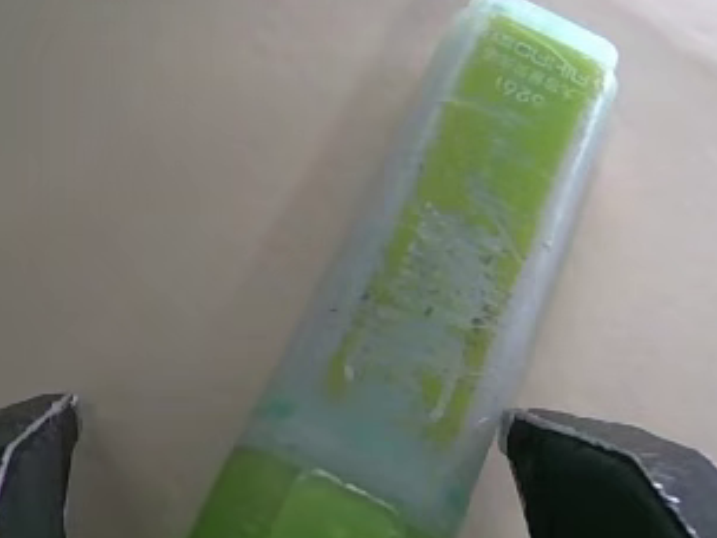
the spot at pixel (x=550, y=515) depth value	8.8 cm
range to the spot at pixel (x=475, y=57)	12.7 cm
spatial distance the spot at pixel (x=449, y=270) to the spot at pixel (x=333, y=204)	2.1 cm
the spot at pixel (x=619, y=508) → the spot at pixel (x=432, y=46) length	8.0 cm
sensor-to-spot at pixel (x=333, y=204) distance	12.1 cm
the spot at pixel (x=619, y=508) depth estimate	8.0 cm
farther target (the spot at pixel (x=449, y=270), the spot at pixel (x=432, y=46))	the spot at pixel (x=432, y=46)
